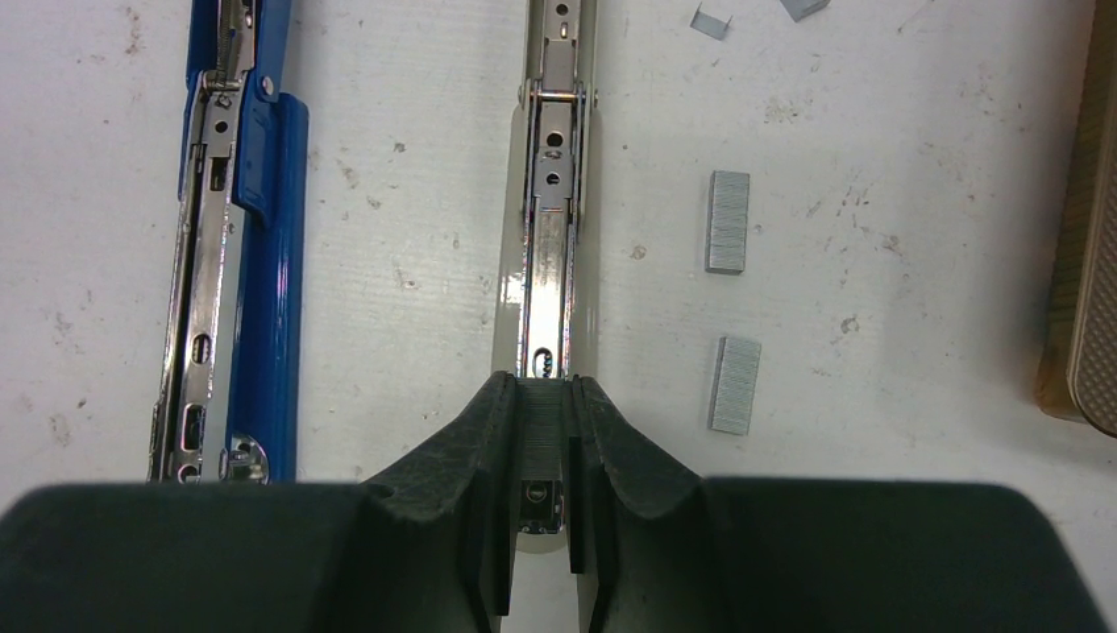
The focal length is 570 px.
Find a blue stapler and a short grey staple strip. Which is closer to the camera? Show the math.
Blue stapler: at (223, 425), depth: about 17.0 cm
Short grey staple strip: at (738, 350), depth: about 19.6 cm
Depths: 17.0 < 19.6
Answer: blue stapler
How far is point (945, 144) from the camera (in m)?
0.207
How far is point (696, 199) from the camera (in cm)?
20.5
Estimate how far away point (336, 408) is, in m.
0.198
